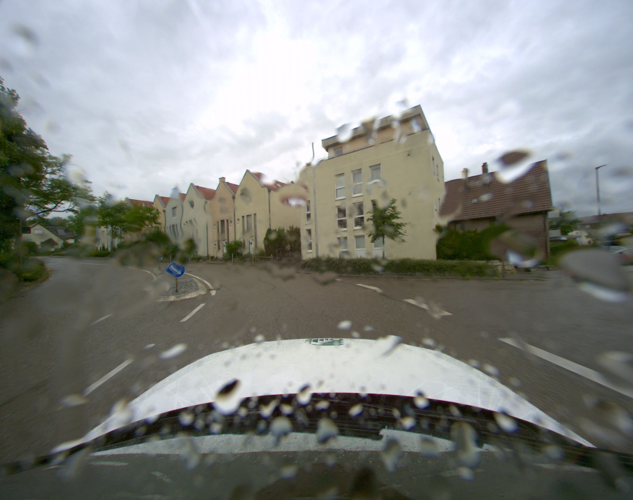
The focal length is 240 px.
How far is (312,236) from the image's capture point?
74.4ft

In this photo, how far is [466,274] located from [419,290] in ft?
17.3

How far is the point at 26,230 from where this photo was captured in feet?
55.8

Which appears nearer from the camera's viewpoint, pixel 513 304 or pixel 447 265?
pixel 513 304

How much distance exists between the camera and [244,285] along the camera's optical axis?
34.1 feet

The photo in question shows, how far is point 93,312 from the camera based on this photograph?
22.4 feet

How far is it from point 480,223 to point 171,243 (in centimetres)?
3928

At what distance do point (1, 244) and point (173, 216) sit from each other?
740 inches

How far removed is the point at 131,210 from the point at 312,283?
38.8 meters

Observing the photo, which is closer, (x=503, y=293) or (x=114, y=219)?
(x=503, y=293)

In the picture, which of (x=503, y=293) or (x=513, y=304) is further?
(x=503, y=293)

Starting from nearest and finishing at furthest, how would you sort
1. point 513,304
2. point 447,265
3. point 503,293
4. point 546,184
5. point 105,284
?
point 513,304
point 503,293
point 447,265
point 105,284
point 546,184

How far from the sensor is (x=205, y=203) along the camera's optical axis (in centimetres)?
3165

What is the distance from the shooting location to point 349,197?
20.4 m

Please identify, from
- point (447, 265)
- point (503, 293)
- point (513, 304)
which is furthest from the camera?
point (447, 265)

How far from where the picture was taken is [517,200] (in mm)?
24018

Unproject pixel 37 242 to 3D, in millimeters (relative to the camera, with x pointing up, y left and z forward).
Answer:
(1436, 68392, 57235)

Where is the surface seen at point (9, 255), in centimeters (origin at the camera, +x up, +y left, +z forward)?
(-70, 3102, 2360)

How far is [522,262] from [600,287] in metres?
15.9

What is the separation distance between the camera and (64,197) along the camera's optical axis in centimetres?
2273

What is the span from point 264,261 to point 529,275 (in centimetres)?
2076

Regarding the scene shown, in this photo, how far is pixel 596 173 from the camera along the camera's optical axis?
19.9 meters

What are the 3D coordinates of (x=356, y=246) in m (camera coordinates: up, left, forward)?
(0.18, -3.08, 20.28)
